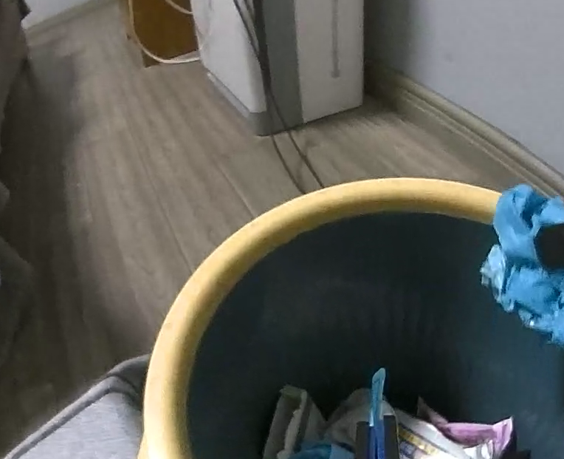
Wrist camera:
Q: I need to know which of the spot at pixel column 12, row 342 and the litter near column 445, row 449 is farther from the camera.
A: The spot at pixel column 12, row 342
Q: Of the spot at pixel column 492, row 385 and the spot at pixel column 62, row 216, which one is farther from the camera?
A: The spot at pixel column 62, row 216
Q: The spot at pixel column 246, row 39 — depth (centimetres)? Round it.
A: 74 centimeters
